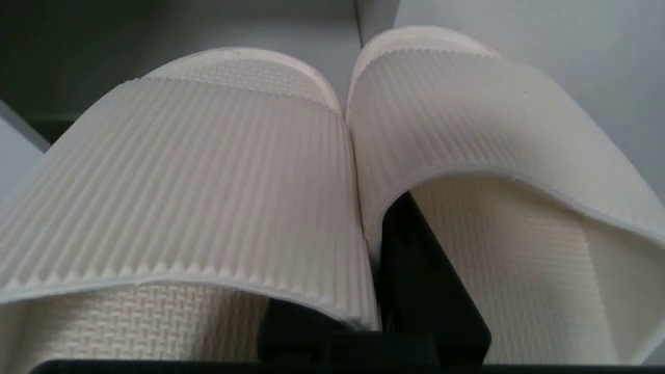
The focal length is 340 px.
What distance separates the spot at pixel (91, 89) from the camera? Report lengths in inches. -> 14.5 inches
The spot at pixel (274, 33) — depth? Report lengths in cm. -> 41.8 centimetres
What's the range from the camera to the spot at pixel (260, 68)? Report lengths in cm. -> 15.1 centimetres
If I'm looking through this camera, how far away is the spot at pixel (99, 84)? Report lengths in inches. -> 14.7 inches
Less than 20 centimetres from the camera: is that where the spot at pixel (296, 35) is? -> nope
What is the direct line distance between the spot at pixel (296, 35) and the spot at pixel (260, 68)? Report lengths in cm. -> 29.9 centimetres
